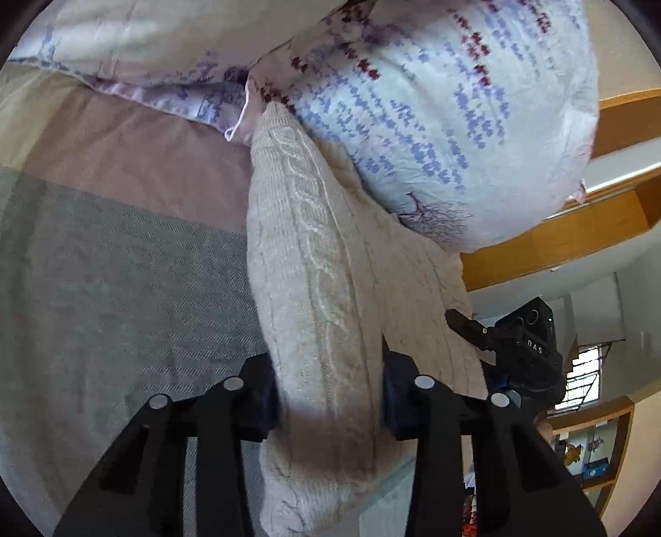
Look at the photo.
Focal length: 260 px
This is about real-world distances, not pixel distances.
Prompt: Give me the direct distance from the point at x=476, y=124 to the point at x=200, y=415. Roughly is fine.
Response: 262 millimeters.

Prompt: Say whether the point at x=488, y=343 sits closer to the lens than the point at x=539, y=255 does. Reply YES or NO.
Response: YES.

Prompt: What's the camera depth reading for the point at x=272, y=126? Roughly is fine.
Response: 147 millimeters.

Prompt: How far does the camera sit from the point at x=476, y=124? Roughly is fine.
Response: 173 millimeters.

